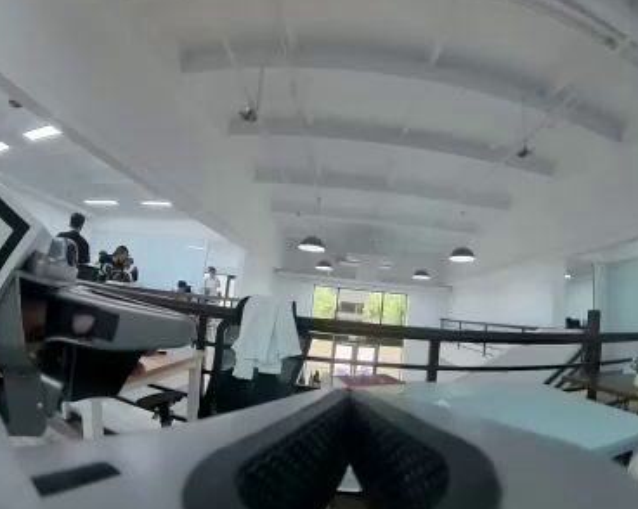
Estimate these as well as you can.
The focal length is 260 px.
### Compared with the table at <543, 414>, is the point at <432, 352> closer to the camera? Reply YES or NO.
NO

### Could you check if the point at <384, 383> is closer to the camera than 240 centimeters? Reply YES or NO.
YES

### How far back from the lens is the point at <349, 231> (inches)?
about 272.6 inches

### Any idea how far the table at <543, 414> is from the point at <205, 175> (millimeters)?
about 4696 millimeters

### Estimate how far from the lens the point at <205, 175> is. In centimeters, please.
about 405.4 centimeters

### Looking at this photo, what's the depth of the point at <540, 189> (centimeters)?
about 404.5 centimeters

